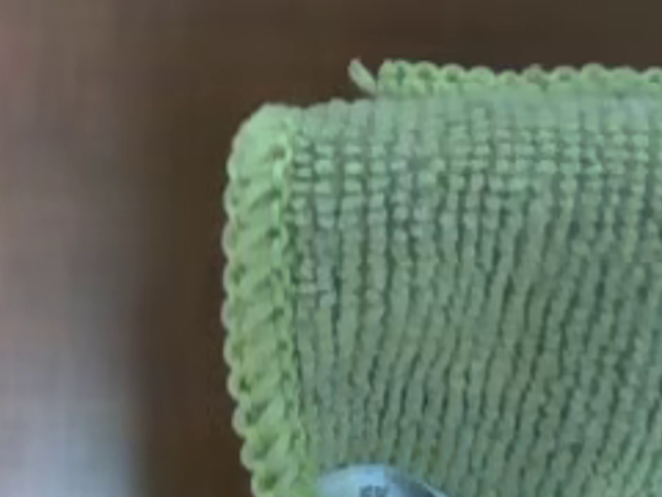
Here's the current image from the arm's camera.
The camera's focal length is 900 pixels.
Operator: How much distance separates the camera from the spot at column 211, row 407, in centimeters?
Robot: Approximately 9.4 centimeters
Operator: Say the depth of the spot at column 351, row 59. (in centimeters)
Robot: Approximately 8.9 centimeters
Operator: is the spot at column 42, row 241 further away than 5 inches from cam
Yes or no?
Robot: No
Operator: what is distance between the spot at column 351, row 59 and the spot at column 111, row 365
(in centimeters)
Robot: Approximately 3.8 centimeters
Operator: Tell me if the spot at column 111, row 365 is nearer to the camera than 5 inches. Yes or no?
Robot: Yes
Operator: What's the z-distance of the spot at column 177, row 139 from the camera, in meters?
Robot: Approximately 0.090 meters
